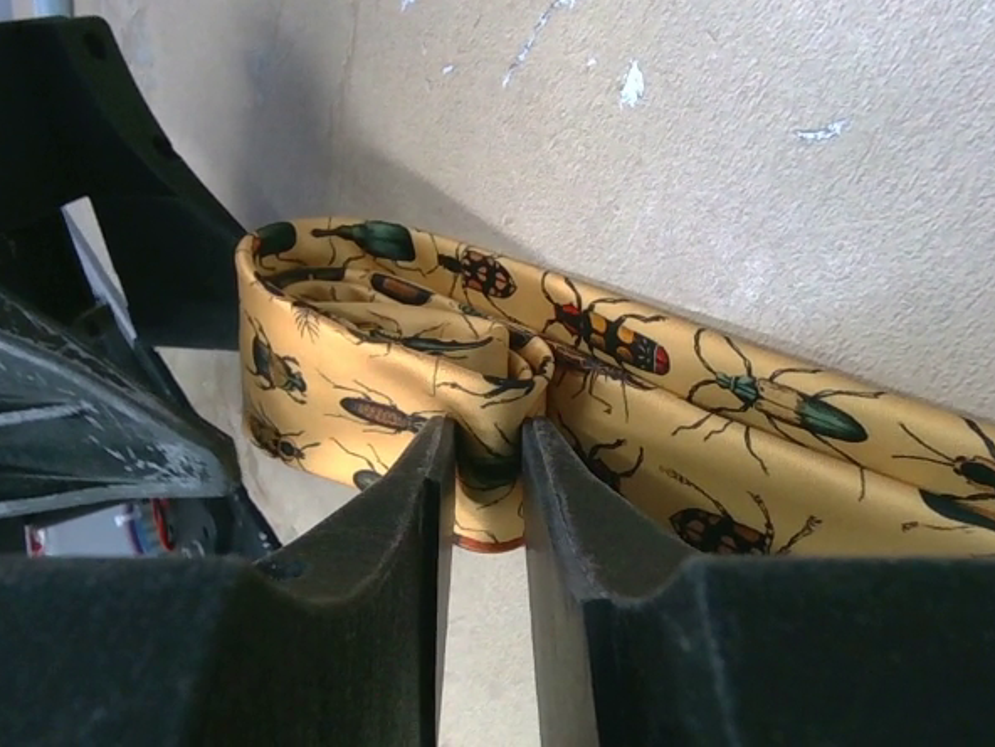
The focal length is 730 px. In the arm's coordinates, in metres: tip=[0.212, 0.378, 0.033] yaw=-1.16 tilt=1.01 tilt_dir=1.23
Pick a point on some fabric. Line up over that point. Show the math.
Fabric: pixel (405, 327)
Going straight down, the gripper lands at: (488, 430)
Error right in the picture ≈ -0.019 m
Error up in the picture ≈ 0.020 m
Picture right, in the arm's axes = (cos(yaw), sin(yaw)) = (cos(-1.16), sin(-1.16)) = (0.399, -0.917)
Picture up, in the arm's axes = (-sin(yaw), cos(yaw)) = (0.917, 0.399)
Move = error right * picture right + error up * picture up = -0.019 * (0.399, -0.917) + 0.020 * (0.917, 0.399) = (0.011, 0.025) m
Goal = tip + move = (0.212, 0.378) + (0.011, 0.025) = (0.223, 0.403) m
Distance to move = sqrt(0.011^2 + 0.025^2) = 0.027 m
Lined up to begin with (within 0.02 m)? 0.027 >= 0.02, so no
